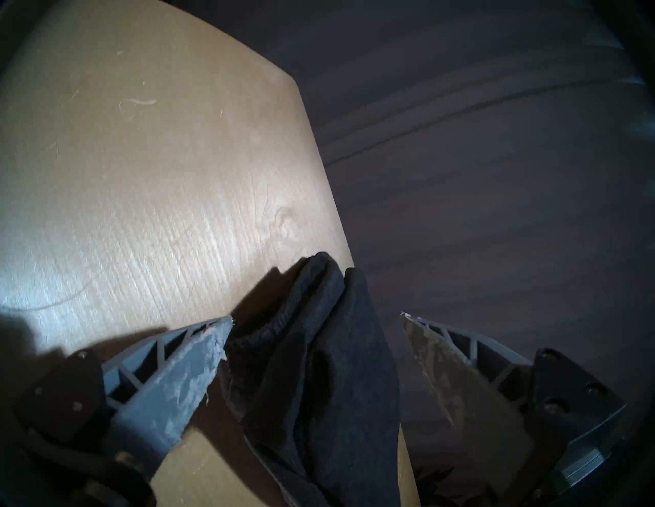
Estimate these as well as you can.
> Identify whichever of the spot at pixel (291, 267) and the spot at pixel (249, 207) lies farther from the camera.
The spot at pixel (291, 267).
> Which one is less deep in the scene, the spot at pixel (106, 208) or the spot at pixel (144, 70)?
The spot at pixel (106, 208).
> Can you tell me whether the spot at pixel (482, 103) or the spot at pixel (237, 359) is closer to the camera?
The spot at pixel (237, 359).
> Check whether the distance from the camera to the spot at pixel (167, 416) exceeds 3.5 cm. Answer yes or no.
Yes.
